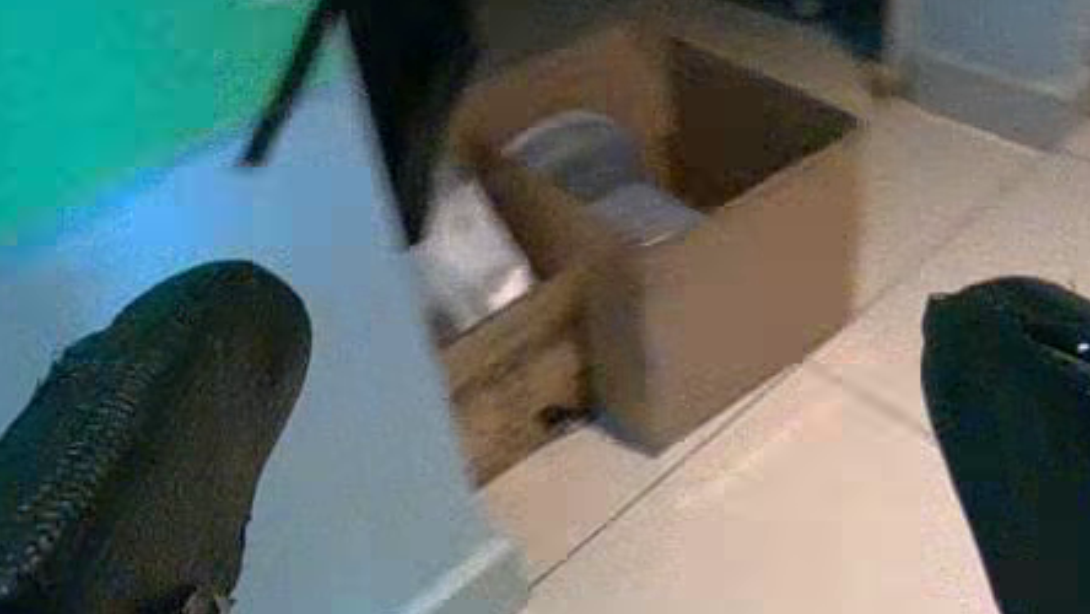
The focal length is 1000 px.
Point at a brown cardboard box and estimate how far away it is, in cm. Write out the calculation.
Position in the image: (693, 318)
Endpoints: (556, 274), (850, 115)
Size in the image = √((850 - 556)² + (274 - 115)²) = 334 px
Actual size ≈ 33.2 cm
Distance = focal length · actual size / size in the image = 1000 · 33.2 / 334 = 99.4 cm
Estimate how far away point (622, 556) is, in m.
0.955
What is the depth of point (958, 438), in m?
0.099
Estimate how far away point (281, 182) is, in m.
0.586
